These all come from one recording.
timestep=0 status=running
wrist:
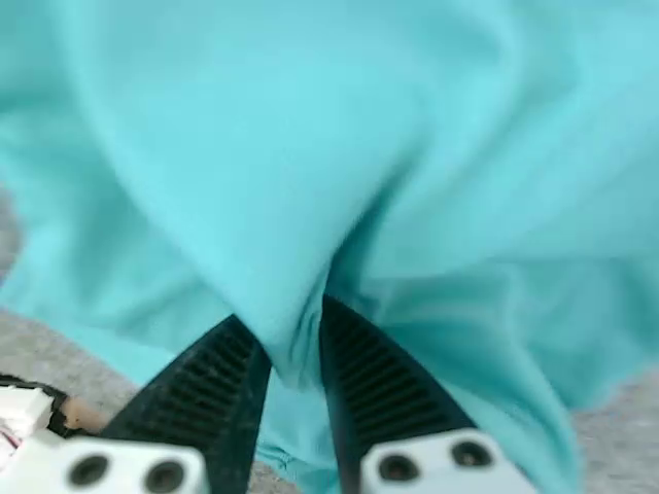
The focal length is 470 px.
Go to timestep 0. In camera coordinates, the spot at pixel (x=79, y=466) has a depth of 3 inches.
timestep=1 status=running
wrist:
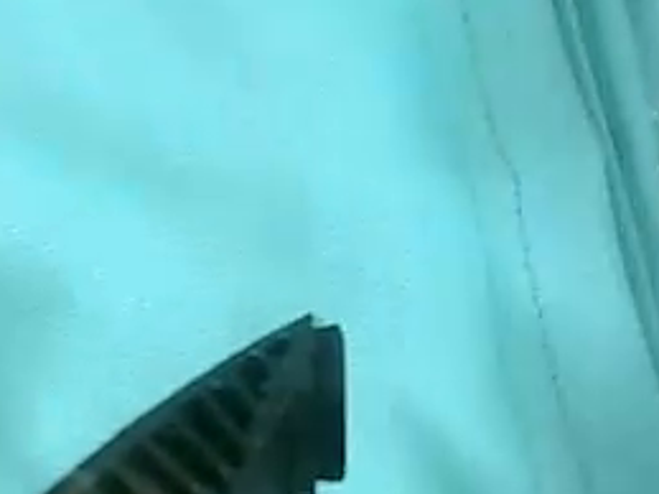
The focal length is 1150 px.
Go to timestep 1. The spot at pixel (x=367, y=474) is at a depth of 7 inches.
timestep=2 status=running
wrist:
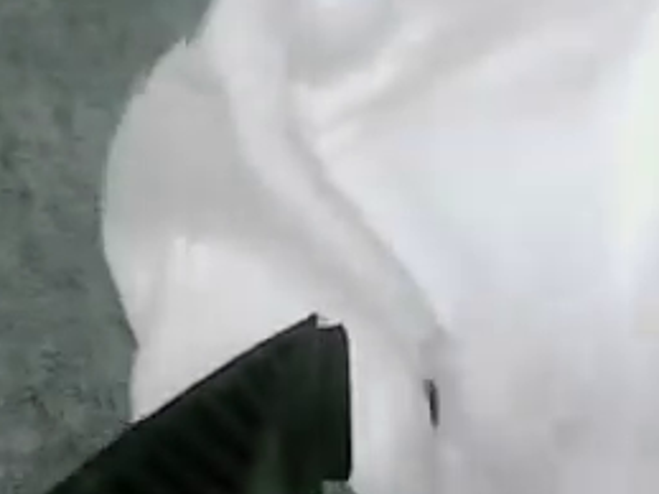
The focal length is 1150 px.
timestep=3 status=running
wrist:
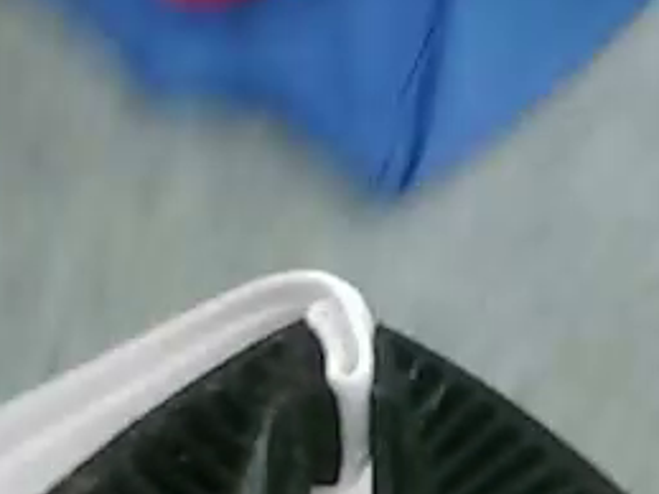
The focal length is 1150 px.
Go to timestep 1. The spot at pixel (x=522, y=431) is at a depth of 7 inches.
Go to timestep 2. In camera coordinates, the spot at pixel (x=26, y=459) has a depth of 10 inches.
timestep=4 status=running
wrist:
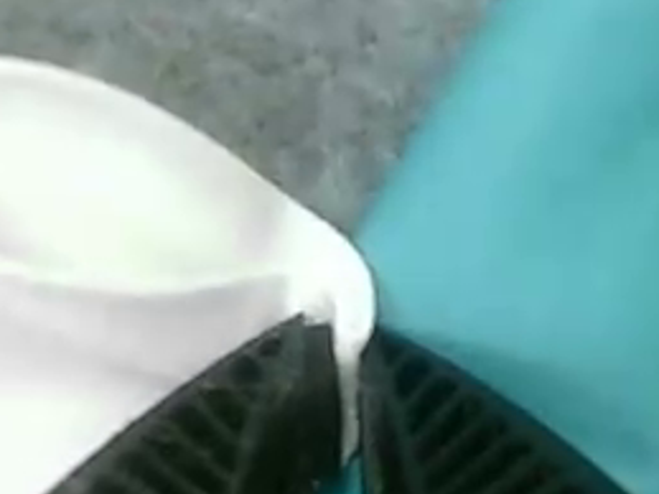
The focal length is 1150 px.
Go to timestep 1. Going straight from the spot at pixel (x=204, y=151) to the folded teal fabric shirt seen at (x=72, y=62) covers 1 inch.
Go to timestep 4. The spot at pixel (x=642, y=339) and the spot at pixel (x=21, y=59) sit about 3 inches from each other.
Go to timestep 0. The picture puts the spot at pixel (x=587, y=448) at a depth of 8 inches.
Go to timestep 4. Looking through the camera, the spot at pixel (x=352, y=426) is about 5 inches away.
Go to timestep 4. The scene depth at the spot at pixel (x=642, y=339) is 5 inches.
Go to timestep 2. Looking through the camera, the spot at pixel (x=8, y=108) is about 9 inches away.
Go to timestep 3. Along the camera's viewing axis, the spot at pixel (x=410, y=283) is 14 inches out.
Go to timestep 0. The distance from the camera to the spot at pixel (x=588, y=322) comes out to 6 inches.
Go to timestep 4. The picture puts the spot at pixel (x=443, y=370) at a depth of 5 inches.
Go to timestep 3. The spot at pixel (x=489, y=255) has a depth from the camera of 14 inches.
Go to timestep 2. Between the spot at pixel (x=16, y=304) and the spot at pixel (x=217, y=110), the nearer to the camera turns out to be the spot at pixel (x=217, y=110).
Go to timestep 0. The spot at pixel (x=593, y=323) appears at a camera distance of 6 inches.
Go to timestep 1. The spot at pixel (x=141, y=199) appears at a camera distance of 7 inches.
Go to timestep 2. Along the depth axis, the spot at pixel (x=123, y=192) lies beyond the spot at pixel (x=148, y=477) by 4 inches.
